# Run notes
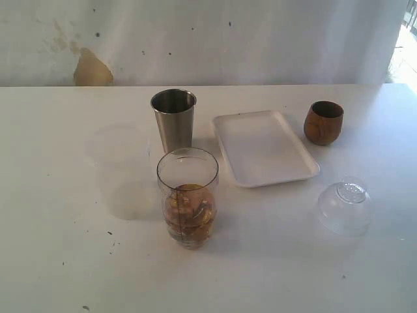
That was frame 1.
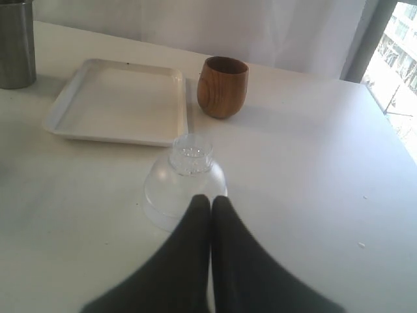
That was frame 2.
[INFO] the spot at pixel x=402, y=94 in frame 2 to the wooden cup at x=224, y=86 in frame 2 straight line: 198.5 centimetres
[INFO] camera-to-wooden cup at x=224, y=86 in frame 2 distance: 46.3 centimetres
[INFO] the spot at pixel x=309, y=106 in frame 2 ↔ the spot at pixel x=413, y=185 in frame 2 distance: 21.9 centimetres
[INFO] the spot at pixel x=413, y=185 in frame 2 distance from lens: 43.1 centimetres
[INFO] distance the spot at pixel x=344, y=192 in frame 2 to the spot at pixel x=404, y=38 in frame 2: 206.3 centimetres
